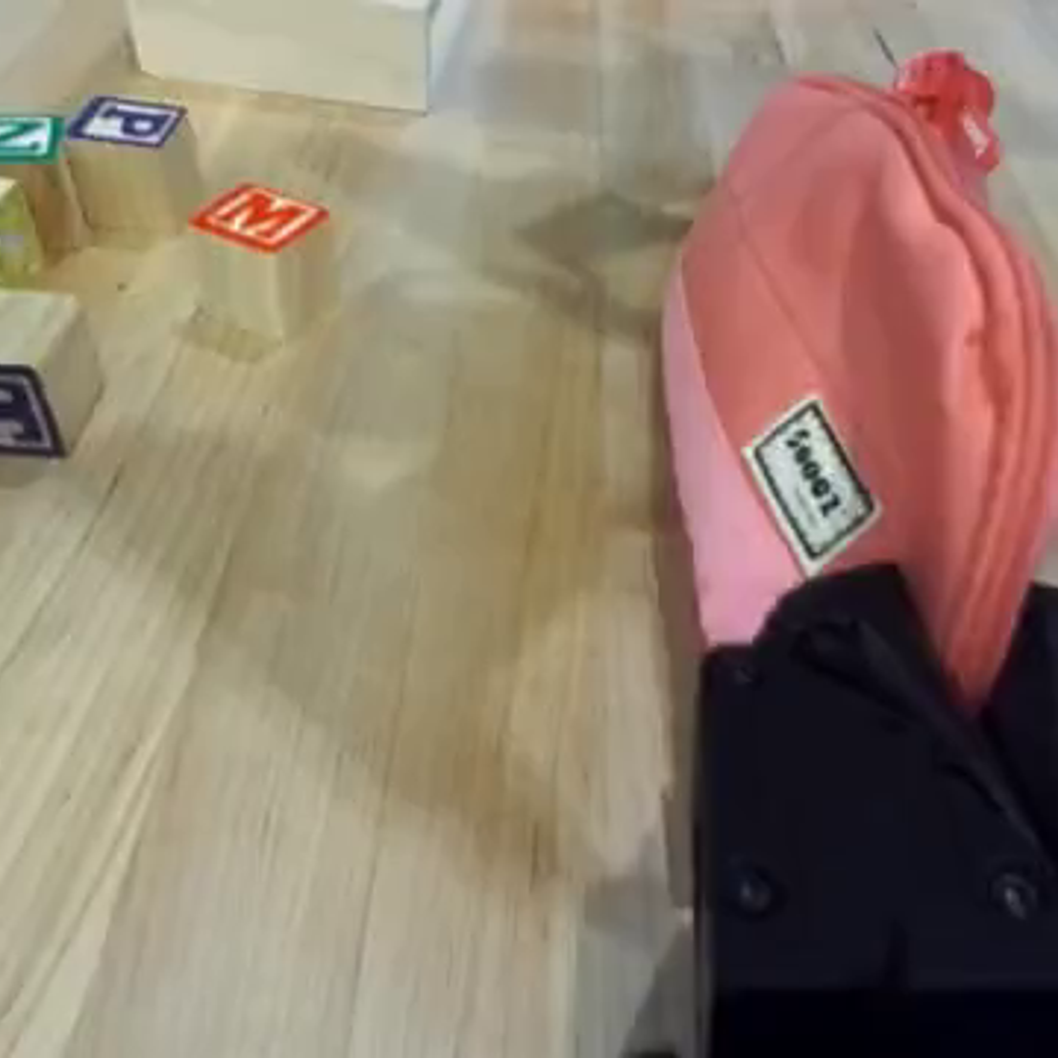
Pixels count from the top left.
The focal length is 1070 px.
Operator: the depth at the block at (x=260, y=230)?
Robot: The block at (x=260, y=230) is at a depth of 0.305 m.
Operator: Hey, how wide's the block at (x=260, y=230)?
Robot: A gripper closing on the block at (x=260, y=230) needs an opening of about 0.037 m.
